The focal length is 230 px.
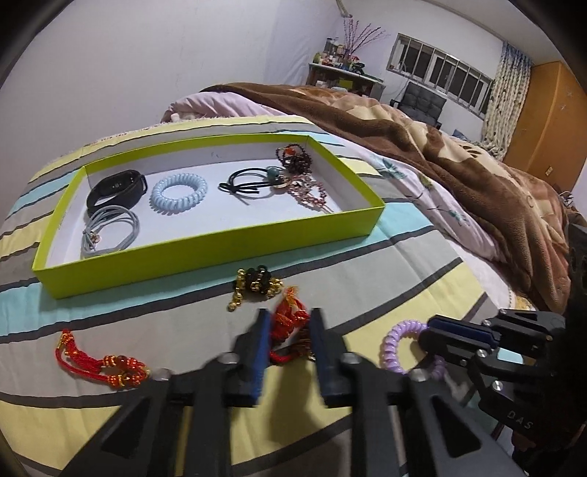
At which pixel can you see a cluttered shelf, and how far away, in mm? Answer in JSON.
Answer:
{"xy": [341, 73], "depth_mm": 1749}

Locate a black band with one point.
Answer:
(116,189)

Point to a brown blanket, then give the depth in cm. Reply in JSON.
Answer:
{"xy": [459, 154], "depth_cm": 52.6}

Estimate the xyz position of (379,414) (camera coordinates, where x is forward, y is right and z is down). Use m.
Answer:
(0.050, 0.025, 0.045)

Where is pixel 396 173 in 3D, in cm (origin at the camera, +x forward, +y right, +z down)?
(43.2, 23.0, -18.1)

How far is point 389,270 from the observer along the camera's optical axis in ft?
0.57

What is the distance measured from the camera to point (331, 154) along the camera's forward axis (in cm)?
22.7

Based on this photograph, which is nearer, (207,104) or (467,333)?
(467,333)

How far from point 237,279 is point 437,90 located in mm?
2698

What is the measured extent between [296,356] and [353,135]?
24.82 inches

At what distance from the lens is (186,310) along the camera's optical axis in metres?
0.12

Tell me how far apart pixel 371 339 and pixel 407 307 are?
0.149 feet

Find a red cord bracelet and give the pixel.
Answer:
(103, 363)

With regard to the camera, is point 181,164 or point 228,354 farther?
point 181,164

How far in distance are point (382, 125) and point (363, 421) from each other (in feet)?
2.41

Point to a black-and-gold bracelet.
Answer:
[257,284]

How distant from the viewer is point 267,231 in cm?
13.8

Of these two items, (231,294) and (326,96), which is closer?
(231,294)

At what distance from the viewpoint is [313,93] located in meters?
0.77

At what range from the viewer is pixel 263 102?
0.53 meters

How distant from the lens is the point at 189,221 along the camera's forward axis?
0.17 meters

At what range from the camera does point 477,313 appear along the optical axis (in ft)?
0.52

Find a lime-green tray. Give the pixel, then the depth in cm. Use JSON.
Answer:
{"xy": [228, 240], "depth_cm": 13.0}
